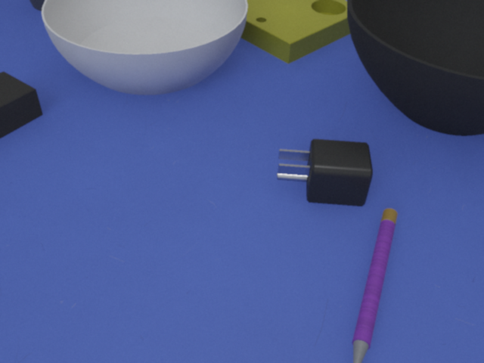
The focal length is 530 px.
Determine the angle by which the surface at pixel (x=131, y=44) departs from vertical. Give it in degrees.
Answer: 90°
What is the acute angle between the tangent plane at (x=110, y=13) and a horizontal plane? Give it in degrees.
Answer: 55°
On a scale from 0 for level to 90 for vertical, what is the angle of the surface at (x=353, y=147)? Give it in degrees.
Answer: 0°
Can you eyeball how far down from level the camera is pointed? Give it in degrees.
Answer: 43°
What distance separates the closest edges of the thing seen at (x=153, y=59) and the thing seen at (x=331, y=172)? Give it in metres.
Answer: 0.090 metres
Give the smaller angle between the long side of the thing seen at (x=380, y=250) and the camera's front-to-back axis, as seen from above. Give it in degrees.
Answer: 19°
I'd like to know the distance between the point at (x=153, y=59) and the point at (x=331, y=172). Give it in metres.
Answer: 0.135 metres
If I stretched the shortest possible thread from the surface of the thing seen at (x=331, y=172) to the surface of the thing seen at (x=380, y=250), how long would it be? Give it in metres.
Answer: 0.011 metres
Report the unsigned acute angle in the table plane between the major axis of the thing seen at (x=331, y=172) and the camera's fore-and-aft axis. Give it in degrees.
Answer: 87°
